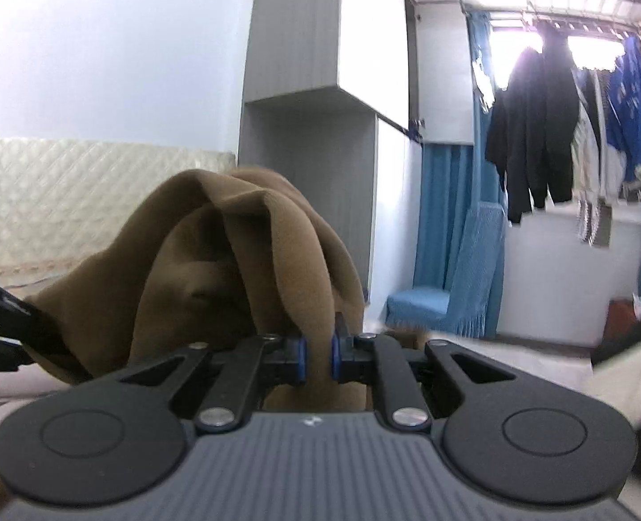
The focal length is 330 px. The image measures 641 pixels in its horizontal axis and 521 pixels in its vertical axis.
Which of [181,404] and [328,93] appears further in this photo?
[328,93]

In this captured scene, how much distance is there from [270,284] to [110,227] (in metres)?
1.029

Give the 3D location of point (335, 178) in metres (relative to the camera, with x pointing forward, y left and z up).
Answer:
(1.630, -0.074, 0.410)

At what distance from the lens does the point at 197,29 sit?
42.97 inches

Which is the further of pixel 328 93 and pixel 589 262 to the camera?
pixel 589 262

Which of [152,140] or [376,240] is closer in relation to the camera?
[152,140]

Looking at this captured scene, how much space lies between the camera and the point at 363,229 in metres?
1.611

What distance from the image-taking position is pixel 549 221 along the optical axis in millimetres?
1861

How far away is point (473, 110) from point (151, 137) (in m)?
1.949

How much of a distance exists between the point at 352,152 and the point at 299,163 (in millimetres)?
303

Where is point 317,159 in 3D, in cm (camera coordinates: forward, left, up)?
(165.3, 1.5, 52.0)

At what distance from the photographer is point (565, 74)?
96.3 cm

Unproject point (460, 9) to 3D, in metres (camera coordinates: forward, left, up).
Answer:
(1.769, -1.049, 1.843)

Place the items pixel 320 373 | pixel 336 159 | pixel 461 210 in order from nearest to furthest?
pixel 320 373, pixel 336 159, pixel 461 210

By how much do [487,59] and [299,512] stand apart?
8.090ft

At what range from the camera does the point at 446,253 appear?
2.228 m

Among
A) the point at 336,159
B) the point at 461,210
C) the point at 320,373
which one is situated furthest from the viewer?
the point at 461,210

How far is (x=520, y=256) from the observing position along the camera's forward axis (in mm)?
2003

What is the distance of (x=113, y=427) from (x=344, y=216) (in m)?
1.622

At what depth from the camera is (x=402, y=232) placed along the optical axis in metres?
1.969

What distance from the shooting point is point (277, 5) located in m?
1.211

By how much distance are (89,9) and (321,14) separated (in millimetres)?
934

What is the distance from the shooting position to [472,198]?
203.7 cm
